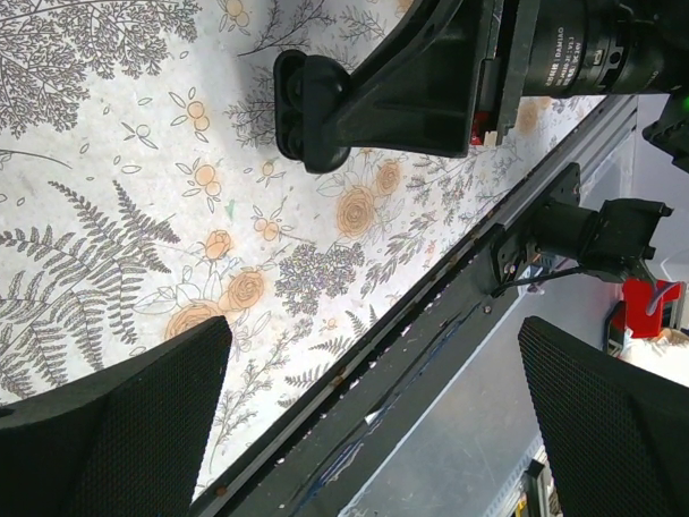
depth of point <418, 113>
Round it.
It's roughly 26 centimeters from the lens.
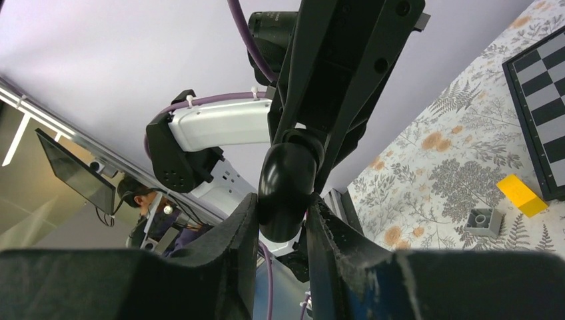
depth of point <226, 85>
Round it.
It's roughly 72 centimeters from the lens.
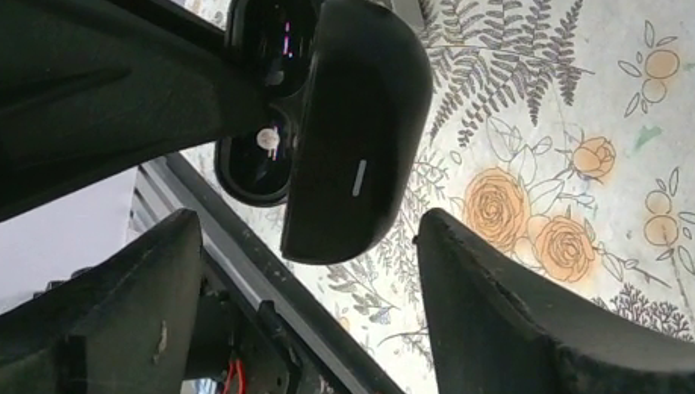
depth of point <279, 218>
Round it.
It's roughly 47 centimeters from the lens.
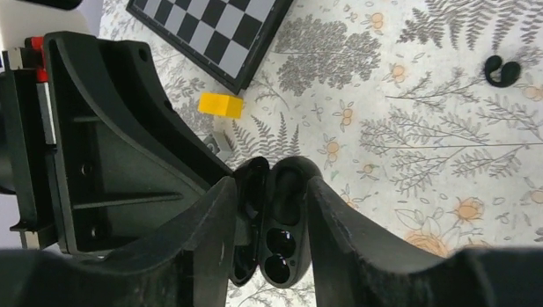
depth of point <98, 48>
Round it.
It's roughly 17 centimeters from the lens.
